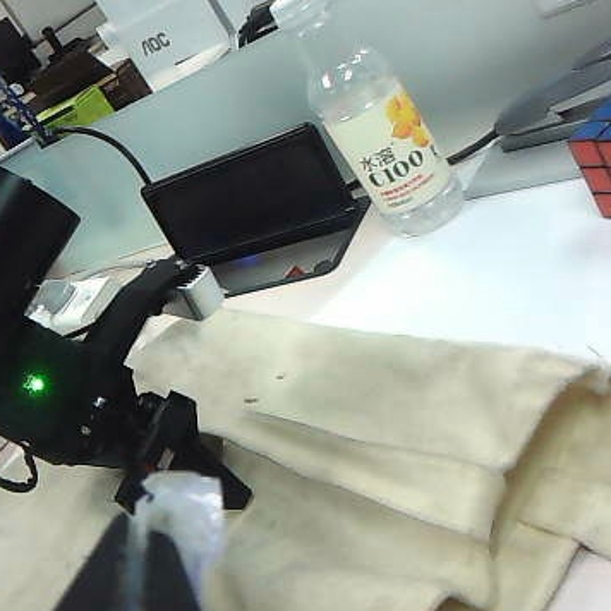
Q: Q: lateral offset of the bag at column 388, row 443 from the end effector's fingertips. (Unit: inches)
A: right: 3.6 inches
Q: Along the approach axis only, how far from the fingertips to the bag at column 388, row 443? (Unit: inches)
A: 8.3 inches
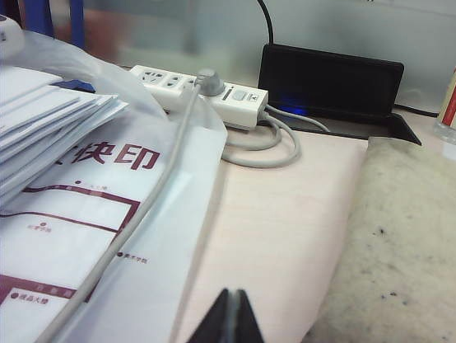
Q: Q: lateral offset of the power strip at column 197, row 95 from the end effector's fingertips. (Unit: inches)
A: left: 3.4 inches
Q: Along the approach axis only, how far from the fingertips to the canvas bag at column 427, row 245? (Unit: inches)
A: 6.0 inches
